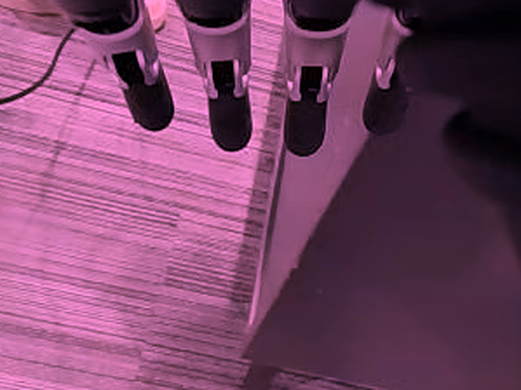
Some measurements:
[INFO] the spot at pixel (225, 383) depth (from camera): 60.7 cm
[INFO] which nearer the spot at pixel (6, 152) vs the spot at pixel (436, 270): The spot at pixel (436, 270)
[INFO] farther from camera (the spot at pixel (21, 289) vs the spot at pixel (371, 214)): The spot at pixel (21, 289)
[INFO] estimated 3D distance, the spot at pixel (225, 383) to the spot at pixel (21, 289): 24.9 cm
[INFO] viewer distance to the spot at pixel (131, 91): 15.9 cm
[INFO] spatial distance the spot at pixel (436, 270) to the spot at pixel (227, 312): 43.1 cm
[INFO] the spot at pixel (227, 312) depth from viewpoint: 64.6 cm
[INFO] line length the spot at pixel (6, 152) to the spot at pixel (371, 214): 59.2 cm
